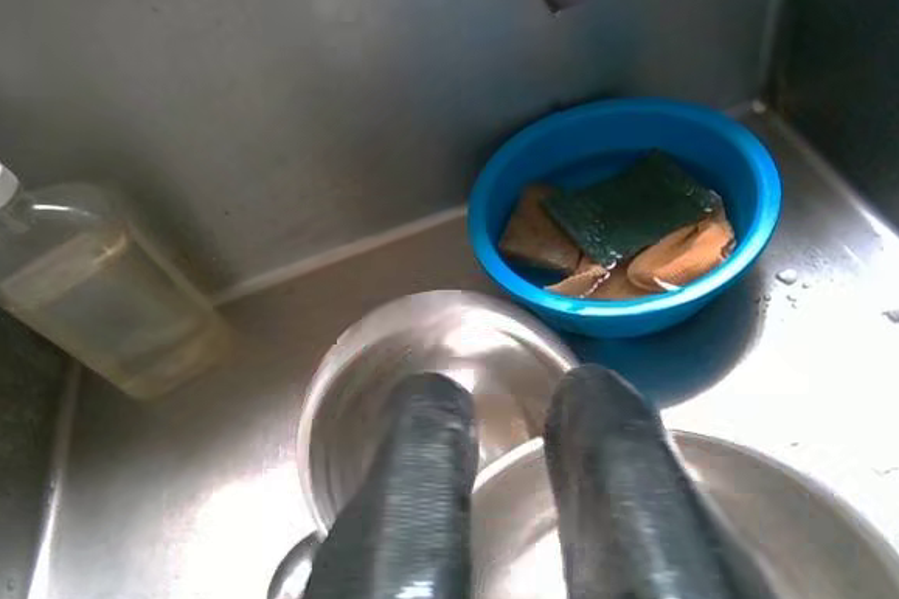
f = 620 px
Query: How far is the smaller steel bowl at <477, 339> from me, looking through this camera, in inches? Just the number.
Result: 12.0
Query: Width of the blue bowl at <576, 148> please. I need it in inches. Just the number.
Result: 6.1
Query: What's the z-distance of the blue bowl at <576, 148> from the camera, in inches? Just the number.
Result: 14.6
